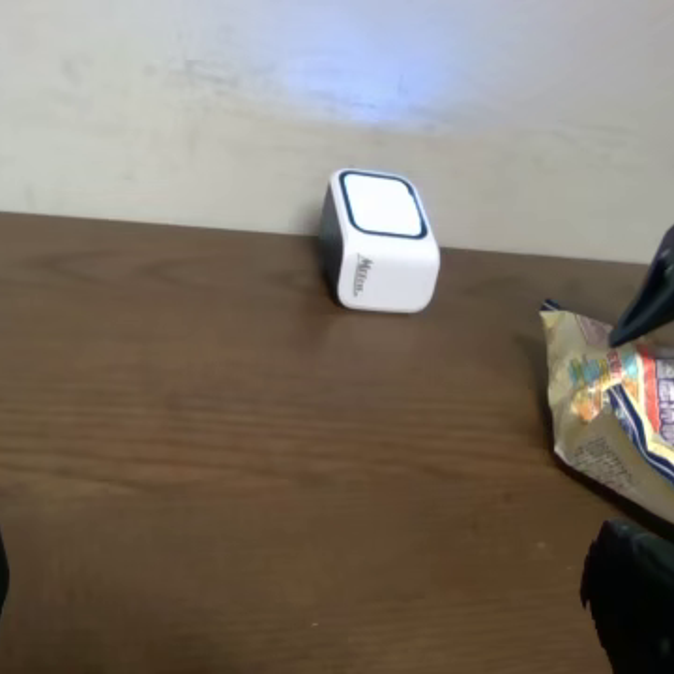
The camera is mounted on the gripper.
### Camera view: the snack bag at [652, 437] left or right of the gripper?
right

### Along the approach direction, how far must the gripper still advance to reach the snack bag at [652, 437] in meters? Leave out the unit.
0.216

